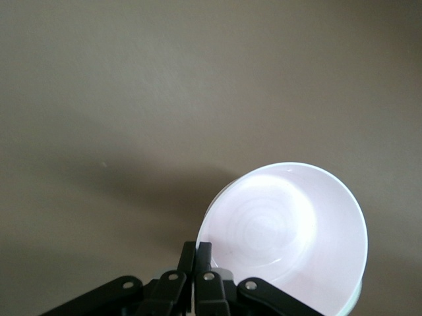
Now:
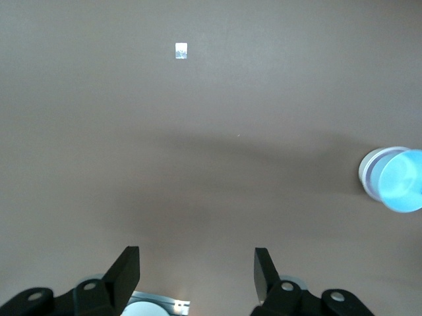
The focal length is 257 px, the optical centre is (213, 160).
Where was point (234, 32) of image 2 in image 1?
out of view
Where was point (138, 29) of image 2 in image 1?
out of view
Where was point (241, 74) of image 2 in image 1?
[123, 63]
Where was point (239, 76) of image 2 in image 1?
[118, 67]
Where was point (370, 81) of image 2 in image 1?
[317, 134]
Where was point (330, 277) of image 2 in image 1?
out of view
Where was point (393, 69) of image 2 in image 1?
[347, 126]
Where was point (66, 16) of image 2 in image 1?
out of view
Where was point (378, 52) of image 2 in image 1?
[334, 96]
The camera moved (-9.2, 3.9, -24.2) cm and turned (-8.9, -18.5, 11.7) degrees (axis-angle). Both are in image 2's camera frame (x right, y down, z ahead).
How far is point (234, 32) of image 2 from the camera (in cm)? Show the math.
In image 1: out of view, so can't triangulate
Depth by eye ≈ 51.2 cm
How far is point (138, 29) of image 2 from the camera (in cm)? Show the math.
In image 1: out of view, so can't triangulate
Depth by eye ≈ 52.5 cm
